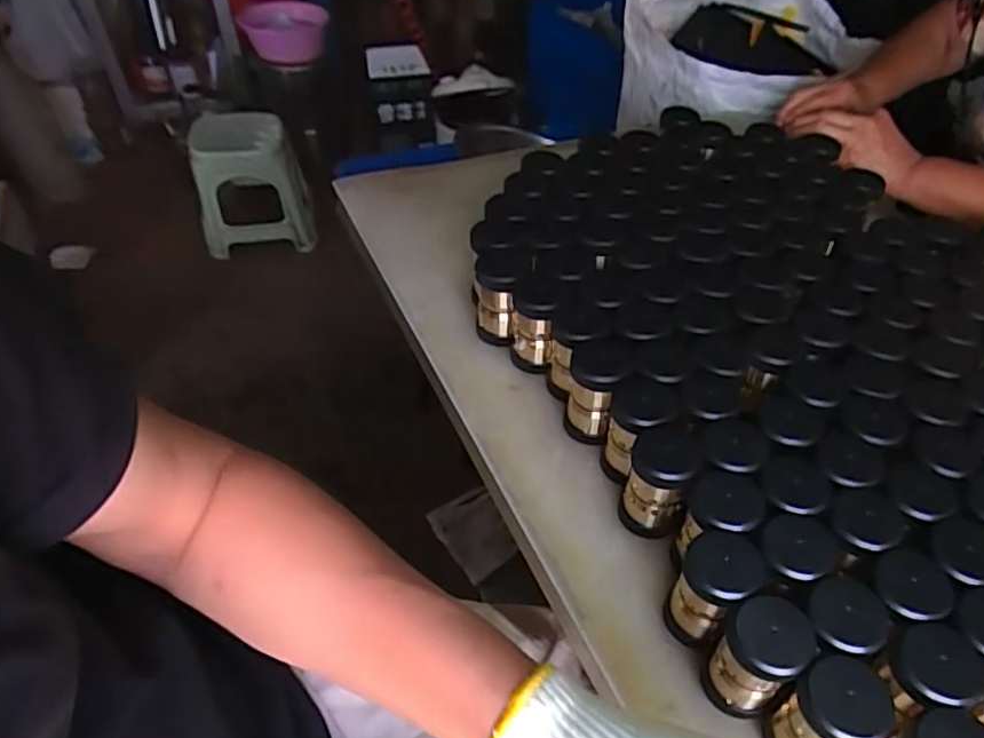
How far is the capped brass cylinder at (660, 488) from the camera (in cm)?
45.9
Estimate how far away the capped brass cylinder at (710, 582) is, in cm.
40.6
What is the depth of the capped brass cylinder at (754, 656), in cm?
37.8
